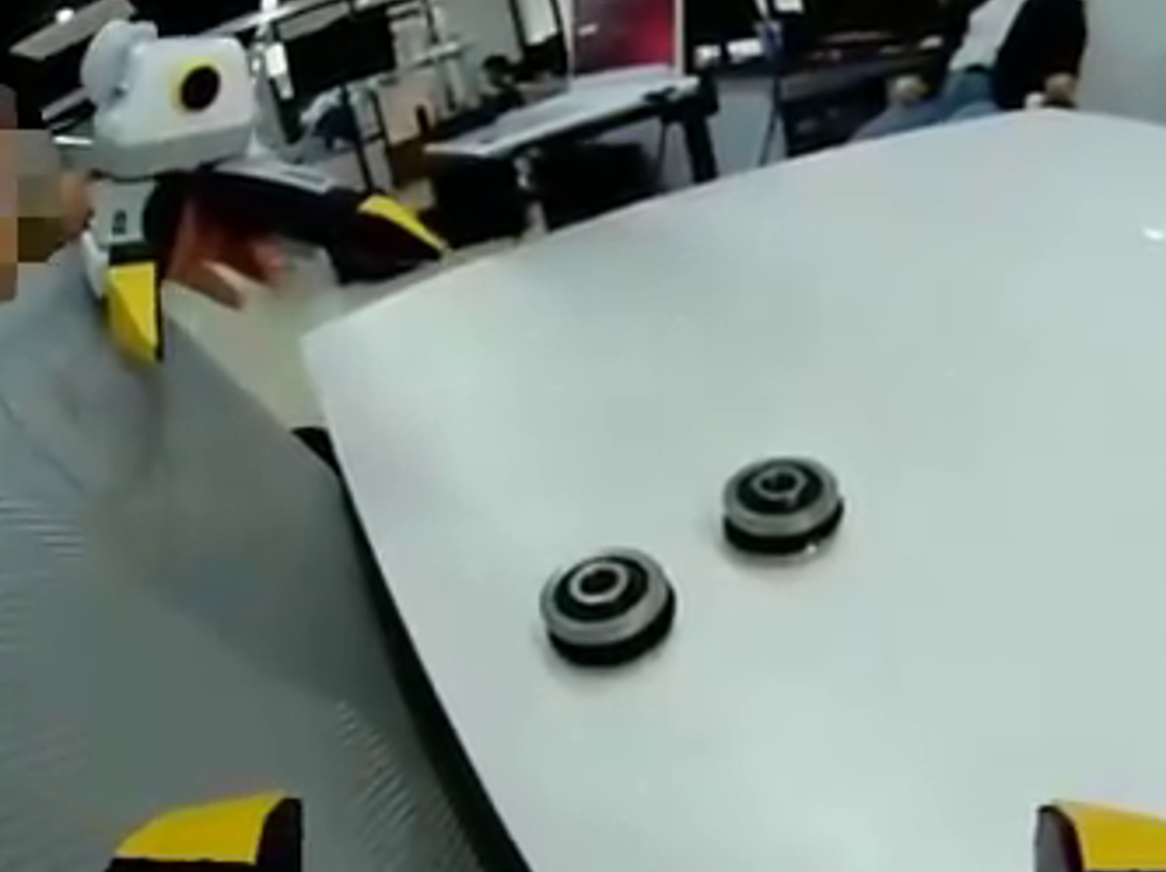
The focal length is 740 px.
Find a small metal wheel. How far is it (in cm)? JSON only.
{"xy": [611, 604], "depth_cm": 22.6}
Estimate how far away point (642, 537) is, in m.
0.28
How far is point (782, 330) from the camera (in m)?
0.41
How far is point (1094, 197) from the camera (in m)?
0.54
